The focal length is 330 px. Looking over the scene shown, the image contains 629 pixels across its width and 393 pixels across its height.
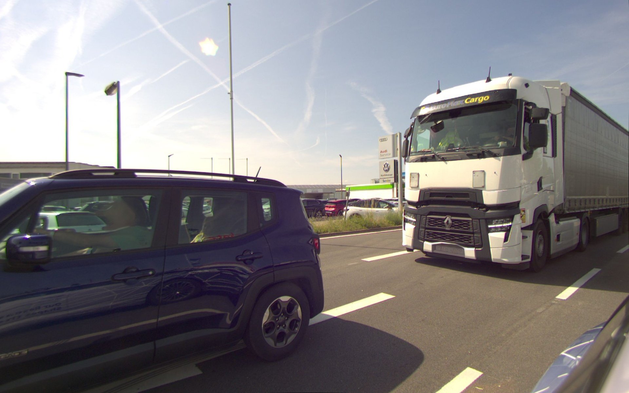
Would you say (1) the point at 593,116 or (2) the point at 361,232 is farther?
(2) the point at 361,232

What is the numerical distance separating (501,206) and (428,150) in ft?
5.97

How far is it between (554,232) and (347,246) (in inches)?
187

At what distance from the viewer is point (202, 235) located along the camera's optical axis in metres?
3.75

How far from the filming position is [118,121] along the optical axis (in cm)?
794

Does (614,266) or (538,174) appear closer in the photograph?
(538,174)

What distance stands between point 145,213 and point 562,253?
8212 millimetres

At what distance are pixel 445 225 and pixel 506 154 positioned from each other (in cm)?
170

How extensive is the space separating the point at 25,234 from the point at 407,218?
22.0 ft

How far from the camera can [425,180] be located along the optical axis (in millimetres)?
6928

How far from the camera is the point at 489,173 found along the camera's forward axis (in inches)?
236

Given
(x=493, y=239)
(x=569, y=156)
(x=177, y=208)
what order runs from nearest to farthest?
(x=177, y=208), (x=493, y=239), (x=569, y=156)

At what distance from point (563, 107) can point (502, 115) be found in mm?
1401

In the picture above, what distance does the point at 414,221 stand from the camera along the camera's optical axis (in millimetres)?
7246

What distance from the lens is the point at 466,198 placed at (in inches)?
245

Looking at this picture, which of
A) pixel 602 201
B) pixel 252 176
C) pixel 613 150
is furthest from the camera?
pixel 613 150

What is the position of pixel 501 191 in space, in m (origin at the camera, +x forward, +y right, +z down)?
(5.89, 3.46, -0.03)

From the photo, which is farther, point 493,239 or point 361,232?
point 361,232

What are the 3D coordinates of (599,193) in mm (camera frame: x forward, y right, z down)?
(9391, 8355, 15)

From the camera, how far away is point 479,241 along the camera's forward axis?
6.04 m

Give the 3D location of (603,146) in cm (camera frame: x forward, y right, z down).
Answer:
(963, 868, -131)

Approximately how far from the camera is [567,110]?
7.40 m

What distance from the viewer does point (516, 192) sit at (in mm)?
5717
